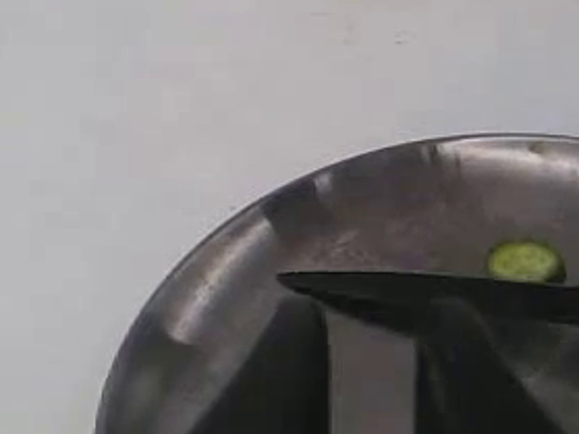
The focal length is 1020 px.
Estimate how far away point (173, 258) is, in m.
0.396
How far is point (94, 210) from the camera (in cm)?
42.9
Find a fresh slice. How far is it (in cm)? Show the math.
Pixel: (530, 260)
Edge pixels: (488, 260), (563, 260)
Span in pixels = 563 - 488 = 75 px
True span ~ 2.6 cm
Depth = focal length * true span / span in pixels = 1020 * 2.6 / 75 = 35.4 cm
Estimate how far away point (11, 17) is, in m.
0.622
